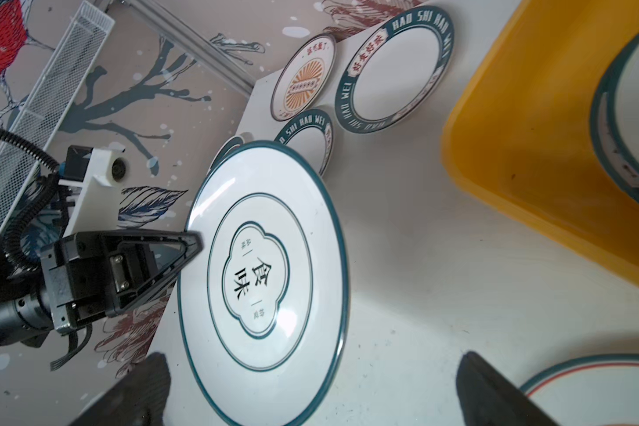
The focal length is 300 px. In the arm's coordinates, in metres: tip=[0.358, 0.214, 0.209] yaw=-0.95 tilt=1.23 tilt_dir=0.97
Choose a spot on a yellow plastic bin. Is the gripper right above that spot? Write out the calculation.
Yellow plastic bin: pixel (518, 153)
Where the gripper would land: (502, 395)
Offset right in the picture ≈ 0.073 m
Offset up in the picture ≈ 0.163 m
Picture right, in the arm's axes = (cos(yaw), sin(yaw)) = (cos(-0.95), sin(-0.95)) = (0.582, -0.813)
Picture up, in the arm's axes = (-sin(yaw), cos(yaw)) = (0.813, 0.582)
Move = offset right · picture right + offset up · picture up = 0.073 · (0.582, -0.813) + 0.163 · (0.813, 0.582) = (0.175, 0.036) m
Goal = tip + move = (0.358, 0.214) + (0.175, 0.036) = (0.533, 0.250) m
Length of the move = √(0.175² + 0.036²) = 0.179 m
Lined up (within 0.02 m)? 0.179 ≥ 0.02, so no
